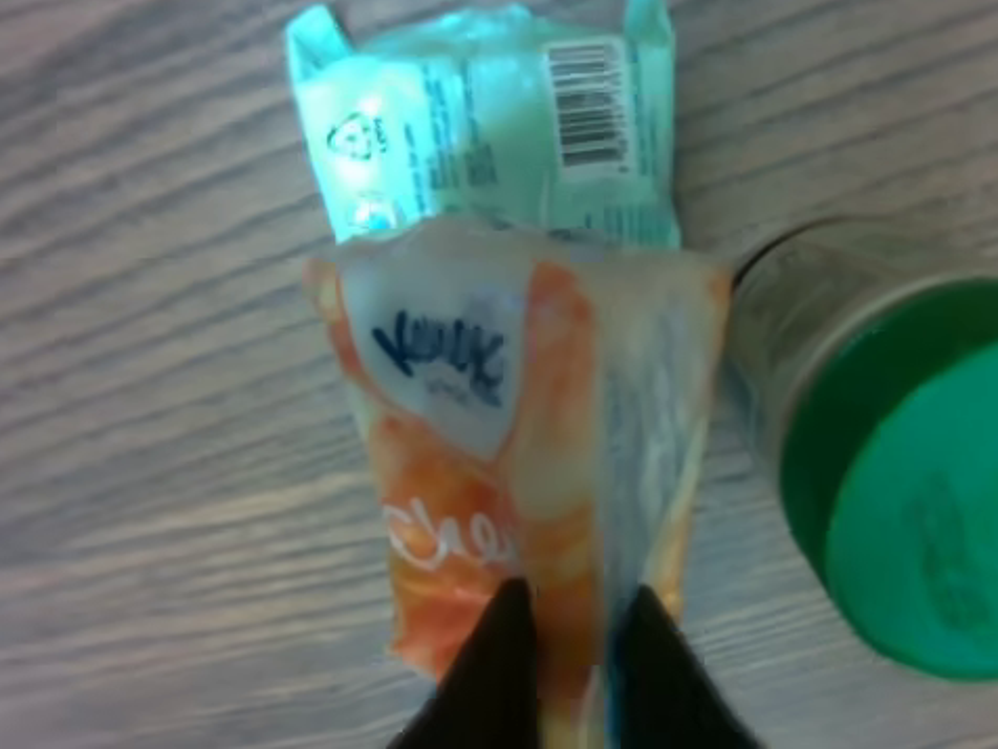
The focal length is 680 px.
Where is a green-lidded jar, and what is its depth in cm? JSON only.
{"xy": [992, 498], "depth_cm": 10.4}
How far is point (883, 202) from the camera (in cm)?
16.8
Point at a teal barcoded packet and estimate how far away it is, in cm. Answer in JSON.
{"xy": [483, 131], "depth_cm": 13.8}
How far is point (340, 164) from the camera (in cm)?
14.0
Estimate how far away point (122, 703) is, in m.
0.212
